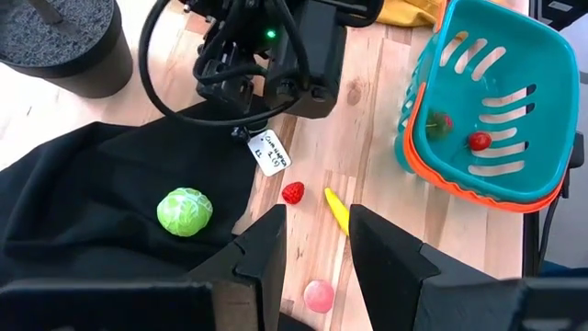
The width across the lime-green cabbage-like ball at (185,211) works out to 4.8 centimeters.
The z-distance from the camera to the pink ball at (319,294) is 31.6 centimeters.
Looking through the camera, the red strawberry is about 33.7 centimeters away.
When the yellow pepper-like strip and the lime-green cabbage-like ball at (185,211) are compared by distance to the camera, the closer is the lime-green cabbage-like ball.
